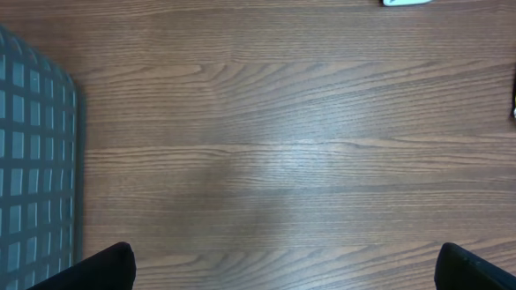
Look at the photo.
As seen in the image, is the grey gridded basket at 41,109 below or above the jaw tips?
above
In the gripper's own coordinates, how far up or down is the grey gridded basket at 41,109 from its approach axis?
down 22 mm
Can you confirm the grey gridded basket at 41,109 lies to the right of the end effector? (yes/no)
no
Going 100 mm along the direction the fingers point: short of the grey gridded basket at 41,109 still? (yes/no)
yes
